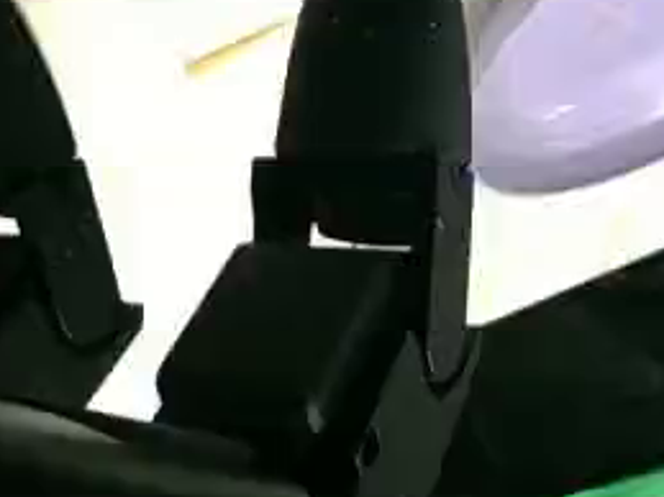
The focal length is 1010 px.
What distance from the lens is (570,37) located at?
1.185ft

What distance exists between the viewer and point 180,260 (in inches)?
15.59

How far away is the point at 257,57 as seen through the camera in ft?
1.003

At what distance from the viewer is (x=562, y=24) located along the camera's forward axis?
35.1cm

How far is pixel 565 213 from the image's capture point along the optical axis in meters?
0.531

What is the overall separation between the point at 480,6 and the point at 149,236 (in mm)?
143

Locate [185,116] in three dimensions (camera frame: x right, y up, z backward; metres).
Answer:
(-0.046, 0.041, -0.316)

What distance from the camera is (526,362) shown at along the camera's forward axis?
38.83 inches

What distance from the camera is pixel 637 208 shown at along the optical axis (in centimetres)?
57.0

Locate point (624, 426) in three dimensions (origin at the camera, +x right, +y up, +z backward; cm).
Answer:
(28.3, -17.3, -96.8)

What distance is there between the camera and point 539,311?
101.2cm

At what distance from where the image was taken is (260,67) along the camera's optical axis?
1.016ft

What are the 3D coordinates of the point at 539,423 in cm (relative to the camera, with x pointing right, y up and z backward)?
(19.9, -16.9, -96.2)
